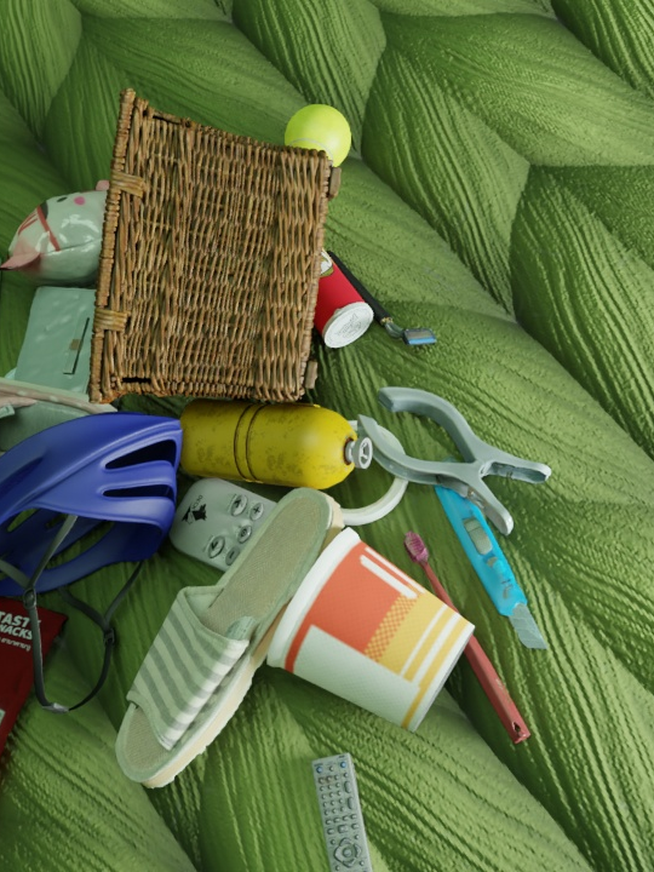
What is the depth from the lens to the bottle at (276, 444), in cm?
94.9
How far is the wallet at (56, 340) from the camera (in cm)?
105.3
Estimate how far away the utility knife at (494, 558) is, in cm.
92.0
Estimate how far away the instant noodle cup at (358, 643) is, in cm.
86.0
